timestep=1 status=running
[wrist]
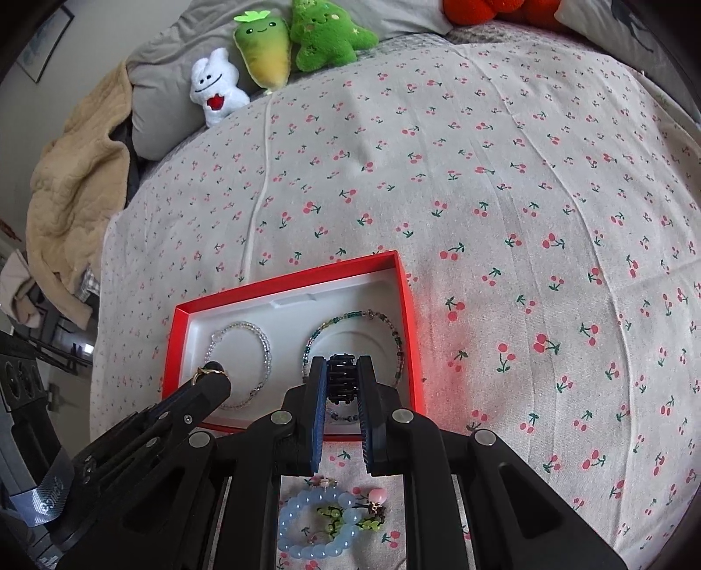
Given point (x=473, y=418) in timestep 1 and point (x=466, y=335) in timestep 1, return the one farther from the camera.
Point (x=466, y=335) in timestep 1.

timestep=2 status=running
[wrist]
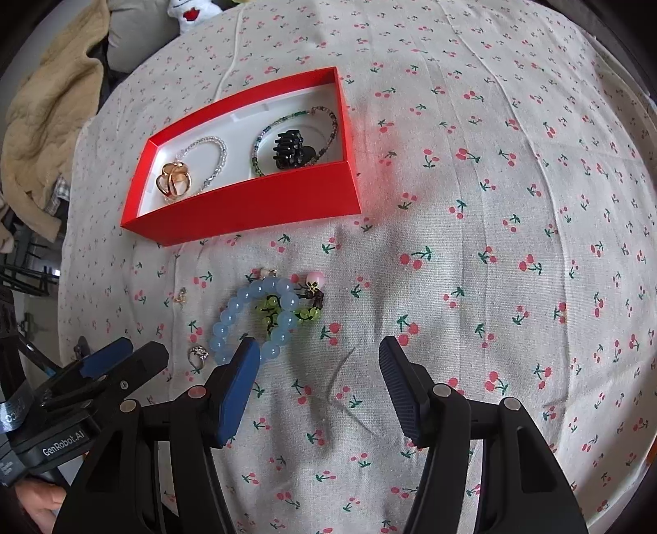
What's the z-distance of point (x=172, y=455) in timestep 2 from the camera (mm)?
45 millimetres.

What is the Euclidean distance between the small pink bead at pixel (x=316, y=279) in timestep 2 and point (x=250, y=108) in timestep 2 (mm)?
141 millimetres.

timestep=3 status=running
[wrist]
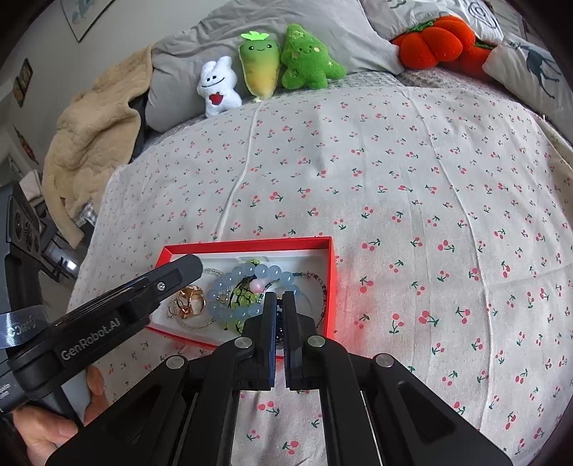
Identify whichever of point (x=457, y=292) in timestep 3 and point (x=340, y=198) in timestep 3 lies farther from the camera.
Point (x=340, y=198) in timestep 3.

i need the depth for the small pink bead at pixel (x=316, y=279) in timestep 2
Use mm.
158 millimetres.

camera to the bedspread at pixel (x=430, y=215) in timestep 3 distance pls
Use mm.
193 millimetres.

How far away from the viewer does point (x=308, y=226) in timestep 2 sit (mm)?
167 millimetres.

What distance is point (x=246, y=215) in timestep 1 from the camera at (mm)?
281 millimetres.

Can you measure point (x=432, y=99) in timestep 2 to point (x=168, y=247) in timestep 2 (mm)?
269 millimetres.

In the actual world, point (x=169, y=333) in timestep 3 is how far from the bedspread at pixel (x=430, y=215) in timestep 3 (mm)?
279 millimetres.

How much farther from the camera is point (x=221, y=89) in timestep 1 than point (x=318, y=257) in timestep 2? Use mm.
239 millimetres.

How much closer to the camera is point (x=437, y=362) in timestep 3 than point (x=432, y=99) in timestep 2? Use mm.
37 millimetres.

